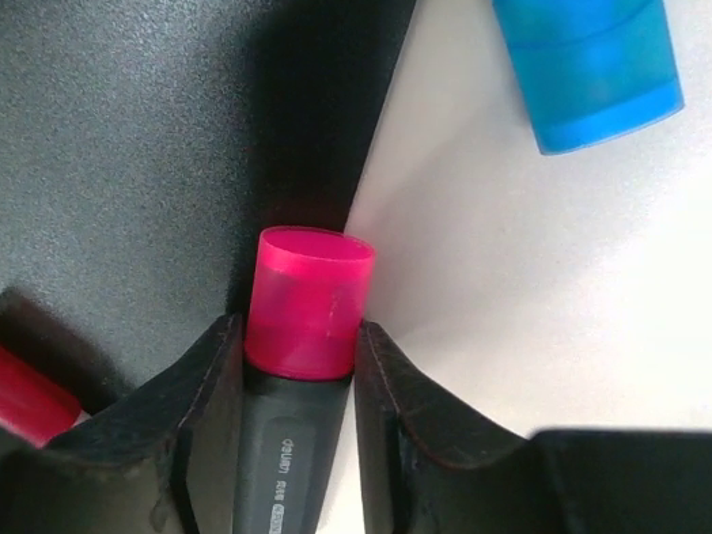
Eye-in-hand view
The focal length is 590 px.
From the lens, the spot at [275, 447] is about 13 cm away.
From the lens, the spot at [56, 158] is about 12 cm away.
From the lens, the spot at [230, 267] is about 13 cm away.
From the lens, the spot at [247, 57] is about 11 cm away.
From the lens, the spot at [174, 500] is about 6 cm away.
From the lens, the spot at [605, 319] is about 13 cm away.
